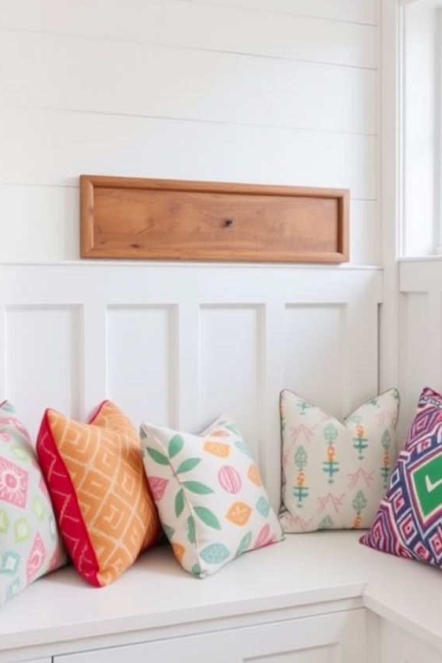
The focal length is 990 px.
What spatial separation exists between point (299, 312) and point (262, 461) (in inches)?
16.6

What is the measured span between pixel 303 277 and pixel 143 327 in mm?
485

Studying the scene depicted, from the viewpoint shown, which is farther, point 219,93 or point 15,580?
point 219,93

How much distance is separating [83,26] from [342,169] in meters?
0.82

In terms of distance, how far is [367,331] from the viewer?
111 inches

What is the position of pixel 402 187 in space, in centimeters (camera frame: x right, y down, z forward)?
(51, -40, 278)

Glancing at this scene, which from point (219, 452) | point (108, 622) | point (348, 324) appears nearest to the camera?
point (108, 622)

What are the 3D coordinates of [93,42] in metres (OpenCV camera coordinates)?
(-0.32, -0.72, 2.50)

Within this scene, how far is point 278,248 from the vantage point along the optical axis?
8.86ft

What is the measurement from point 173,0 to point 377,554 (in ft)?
4.93

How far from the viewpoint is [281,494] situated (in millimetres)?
2682

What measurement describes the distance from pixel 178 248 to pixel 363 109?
710 millimetres

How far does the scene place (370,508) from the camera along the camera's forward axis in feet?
8.63

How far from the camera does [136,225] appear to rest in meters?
2.53

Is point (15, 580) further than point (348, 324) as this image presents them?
No

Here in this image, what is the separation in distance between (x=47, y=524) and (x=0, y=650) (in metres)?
0.32

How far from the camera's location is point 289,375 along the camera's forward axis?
8.99 ft

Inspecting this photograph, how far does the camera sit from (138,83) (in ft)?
8.40

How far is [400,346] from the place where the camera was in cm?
280

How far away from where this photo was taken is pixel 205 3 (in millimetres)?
2632

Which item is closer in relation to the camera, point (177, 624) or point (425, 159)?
point (177, 624)

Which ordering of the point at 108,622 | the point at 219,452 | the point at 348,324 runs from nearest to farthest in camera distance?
the point at 108,622 → the point at 219,452 → the point at 348,324

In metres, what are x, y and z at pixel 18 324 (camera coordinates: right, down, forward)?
(-0.49, -0.02, 2.41)
